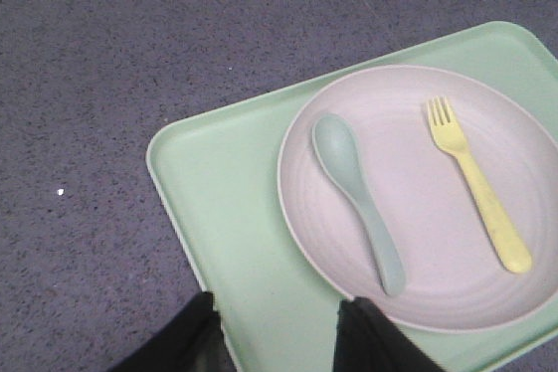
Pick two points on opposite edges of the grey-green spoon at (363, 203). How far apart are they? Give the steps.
Physical size: about 14.5 cm
Endpoints: (320, 116), (404, 284)
Size in the image = sqrt((404 - 320)^2 + (284 - 116)^2) = 188 px
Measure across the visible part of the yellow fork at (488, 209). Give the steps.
Physical size: about 16.1 cm
Endpoints: (430, 100), (522, 273)
Size in the image = sqrt((522 - 430)^2 + (273 - 100)^2) = 196 px
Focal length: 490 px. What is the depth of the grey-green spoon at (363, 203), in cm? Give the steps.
Distance = focal length * physical size / size in the image = 490 * 14.5 / 188 = 37.8 cm
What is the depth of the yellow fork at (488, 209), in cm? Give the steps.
Distance = focal length * physical size / size in the image = 490 * 16.1 / 196 = 40.3 cm
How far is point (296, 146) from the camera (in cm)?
37.7
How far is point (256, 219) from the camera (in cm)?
35.8
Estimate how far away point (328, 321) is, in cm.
32.9
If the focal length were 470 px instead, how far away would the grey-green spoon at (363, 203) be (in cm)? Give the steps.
Distance = focal length * physical size / size in the image = 470 * 14.5 / 188 = 36.2 cm
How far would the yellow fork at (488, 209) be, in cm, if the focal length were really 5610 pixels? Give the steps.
Distance = focal length * physical size / size in the image = 5610 * 16.1 / 196 = 460.8 cm
